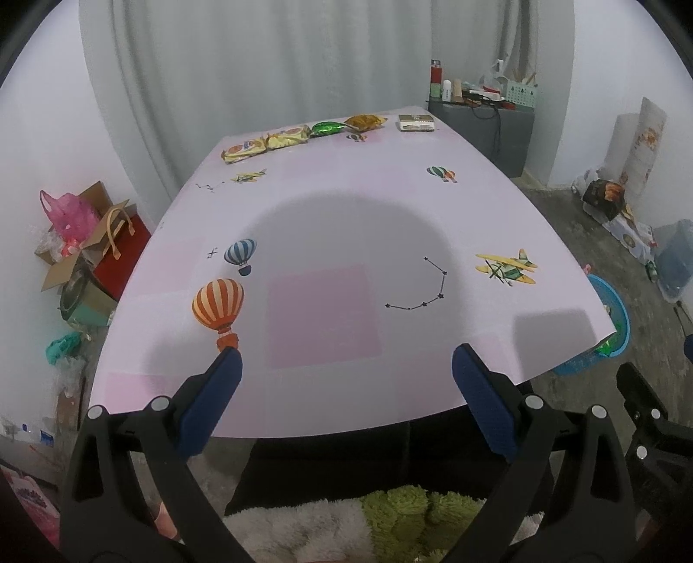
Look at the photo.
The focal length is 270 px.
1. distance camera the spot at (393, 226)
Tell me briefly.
Its depth is about 0.285m.
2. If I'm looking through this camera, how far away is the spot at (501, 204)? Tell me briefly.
Estimated at 0.299m.
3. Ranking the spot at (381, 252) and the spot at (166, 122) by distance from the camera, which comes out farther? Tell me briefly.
The spot at (166, 122) is the farther one.
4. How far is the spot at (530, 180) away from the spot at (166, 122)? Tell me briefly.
About 1.866m apart.
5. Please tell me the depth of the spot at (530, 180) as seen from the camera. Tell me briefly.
Estimated at 1.170m.
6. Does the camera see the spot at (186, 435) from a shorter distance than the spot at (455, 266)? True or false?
true
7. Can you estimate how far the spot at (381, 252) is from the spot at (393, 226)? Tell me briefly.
About 0.043m apart.
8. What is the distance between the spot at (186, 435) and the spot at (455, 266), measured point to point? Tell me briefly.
That's roughly 0.243m.
